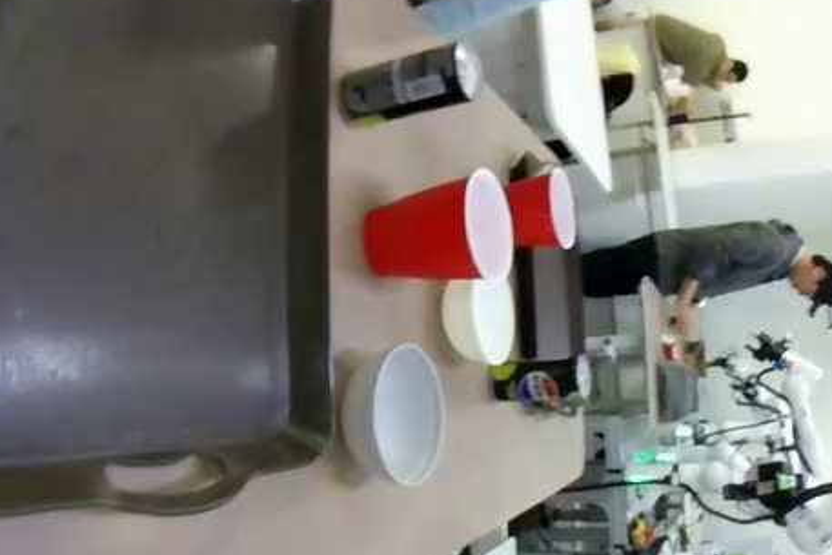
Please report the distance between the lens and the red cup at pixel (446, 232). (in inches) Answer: Looks like 20.1 in.
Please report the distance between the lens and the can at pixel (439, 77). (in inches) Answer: Looks like 19.4 in.
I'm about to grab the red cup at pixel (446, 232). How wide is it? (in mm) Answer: Around 77 mm, I'd say.
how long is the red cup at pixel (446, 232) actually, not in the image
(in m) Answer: That's around 0.132 m.
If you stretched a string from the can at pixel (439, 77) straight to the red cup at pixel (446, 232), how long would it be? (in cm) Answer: About 12.4 cm, straight-line.
